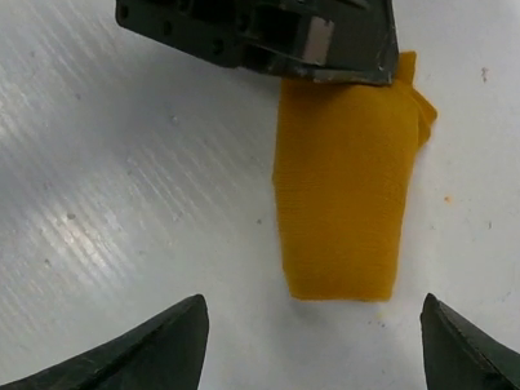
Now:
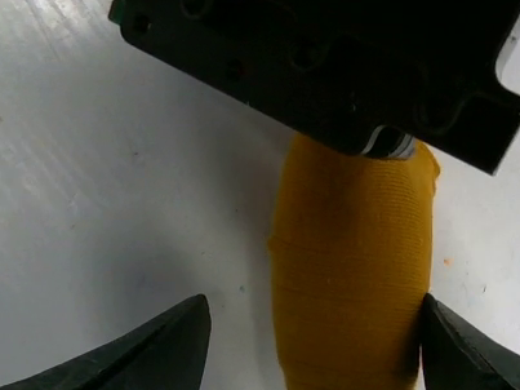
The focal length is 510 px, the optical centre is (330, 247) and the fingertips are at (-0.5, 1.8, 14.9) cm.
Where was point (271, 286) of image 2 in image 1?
[276, 211]
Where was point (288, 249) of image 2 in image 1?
[283, 178]
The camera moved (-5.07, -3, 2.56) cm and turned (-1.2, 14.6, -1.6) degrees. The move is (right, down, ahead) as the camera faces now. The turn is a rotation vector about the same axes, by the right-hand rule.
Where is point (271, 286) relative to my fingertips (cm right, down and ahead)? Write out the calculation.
Same point in image 1: (276, 211)
Lens distortion: small
Corrected for the turn = (276, 211) rotated by (1.2, -14.6, 1.6) degrees = (139, 194)
Parallax in x = 139 - 271 = -132 px
Pixels from centre = 139 - 330 = -191 px
Depth = (focal length · move right - pixels from centre · move ahead) / parallax = (510 · (-5.07) - (-191) · 2.56) / (-132) = (-2585.7 - (-488.96)) / (-132) = -2096.74 / (-132) = 15.9 cm
Right of the camera = (x - centre x) · depth / focal length = (271 - 330) · 15.9 / 510 = -1.8 cm
Down from the camera = (y - centre y) · depth / focal length = (286 - 247) · 15.9 / 510 = 1.2 cm
Offset = (right, down, depth) - fingertips = (-1.8, 1.2, 15.9) - (-0.5, 1.8, 14.9) = (-1.3, -0.6, 1.0) cm
Is that point where the fingertips would close? maybe
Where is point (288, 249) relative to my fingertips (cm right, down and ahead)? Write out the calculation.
Same point in image 1: (283, 178)
Lens distortion: small
Corrected for the turn = (283, 178) rotated by (1.2, -14.6, 1.6) degrees = (148, 159)
Parallax in x = 148 - 288 = -140 px
Pixels from centre = 148 - 330 = -182 px
Depth = (focal length · move right - pixels from centre · move ahead) / parallax = (510 · (-5.07) - (-182) · 2.56) / (-140) = (-2585.7 - (-465.92)) / (-140) = -2119.78 / (-140) = 15.1 cm
Right of the camera = (x - centre x) · depth / focal length = (288 - 330) · 15.1 / 510 = -1.2 cm
Down from the camera = (y - centre y) · depth / focal length = (249 - 247) · 15.1 / 510 = 0.1 cm
Offset = (right, down, depth) - fingertips = (-1.2, 0.1, 15.1) - (-0.5, 1.8, 14.9) = (-0.7, -1.7, 0.2) cm
Is that point where the fingertips would close? maybe
